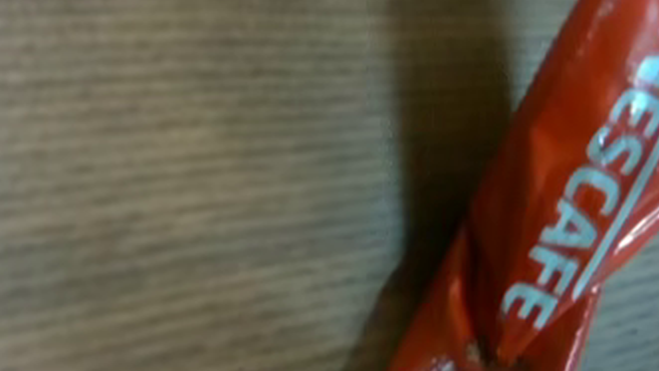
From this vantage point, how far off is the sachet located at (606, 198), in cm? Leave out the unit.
7.7
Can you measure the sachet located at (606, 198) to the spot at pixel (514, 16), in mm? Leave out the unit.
43
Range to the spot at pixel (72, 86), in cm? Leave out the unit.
8.5
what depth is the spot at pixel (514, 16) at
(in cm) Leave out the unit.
10.8
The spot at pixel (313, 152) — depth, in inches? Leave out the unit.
3.8
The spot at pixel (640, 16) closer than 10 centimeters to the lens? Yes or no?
Yes
